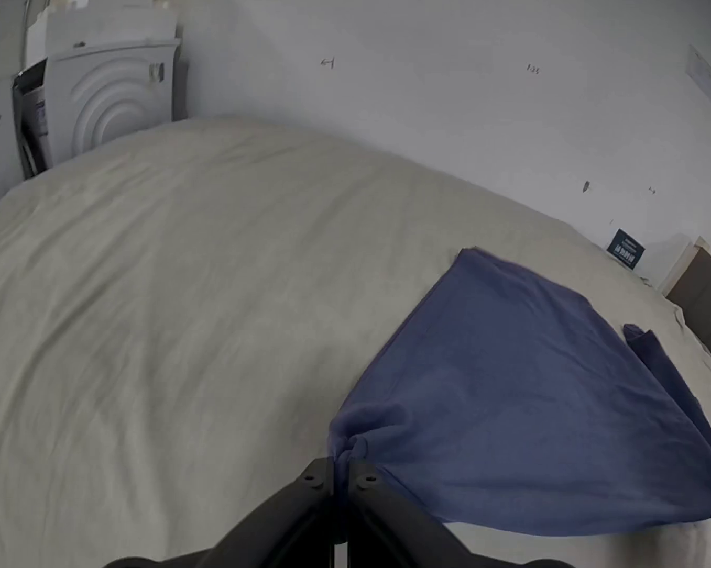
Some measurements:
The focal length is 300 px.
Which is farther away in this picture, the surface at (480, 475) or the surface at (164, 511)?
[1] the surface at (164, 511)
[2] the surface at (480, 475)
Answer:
[2]
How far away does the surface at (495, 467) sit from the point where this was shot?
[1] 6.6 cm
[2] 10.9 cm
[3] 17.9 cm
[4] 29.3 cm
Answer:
[3]
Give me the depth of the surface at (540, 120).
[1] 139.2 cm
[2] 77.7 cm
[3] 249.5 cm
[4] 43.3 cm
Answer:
[2]
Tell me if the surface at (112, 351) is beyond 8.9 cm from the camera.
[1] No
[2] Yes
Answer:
[2]
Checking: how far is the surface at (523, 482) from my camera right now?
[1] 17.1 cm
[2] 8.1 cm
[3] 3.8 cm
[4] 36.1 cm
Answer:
[1]
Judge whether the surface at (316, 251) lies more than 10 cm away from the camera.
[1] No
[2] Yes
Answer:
[2]
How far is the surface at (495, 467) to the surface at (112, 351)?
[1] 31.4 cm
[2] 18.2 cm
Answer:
[1]
